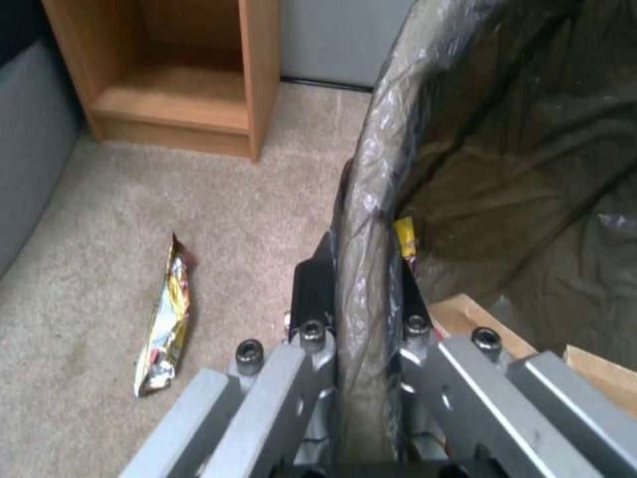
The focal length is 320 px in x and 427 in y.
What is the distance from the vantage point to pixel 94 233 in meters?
0.629

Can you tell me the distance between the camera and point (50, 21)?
0.622m

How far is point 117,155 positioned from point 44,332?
0.360 metres

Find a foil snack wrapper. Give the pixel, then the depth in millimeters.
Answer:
[164, 311], 541 millimeters

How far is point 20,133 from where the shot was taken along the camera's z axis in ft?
1.900

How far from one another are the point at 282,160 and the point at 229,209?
0.170m

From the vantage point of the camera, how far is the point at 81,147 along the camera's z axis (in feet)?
2.486

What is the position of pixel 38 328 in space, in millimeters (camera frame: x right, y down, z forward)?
(-446, 102, 515)

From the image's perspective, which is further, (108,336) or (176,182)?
(176,182)

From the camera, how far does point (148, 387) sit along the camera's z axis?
0.482 metres

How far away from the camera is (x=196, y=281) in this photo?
1.959 ft

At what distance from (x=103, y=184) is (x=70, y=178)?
0.069 metres

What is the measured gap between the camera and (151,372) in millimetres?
490

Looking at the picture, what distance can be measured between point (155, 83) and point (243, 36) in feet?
1.137

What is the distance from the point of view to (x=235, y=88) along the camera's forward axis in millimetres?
853

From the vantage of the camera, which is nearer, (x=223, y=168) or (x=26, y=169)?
(x=26, y=169)

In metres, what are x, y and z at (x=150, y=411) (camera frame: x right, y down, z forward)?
(-0.239, 0.181, 0.464)

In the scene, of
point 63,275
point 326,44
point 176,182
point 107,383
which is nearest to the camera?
point 107,383
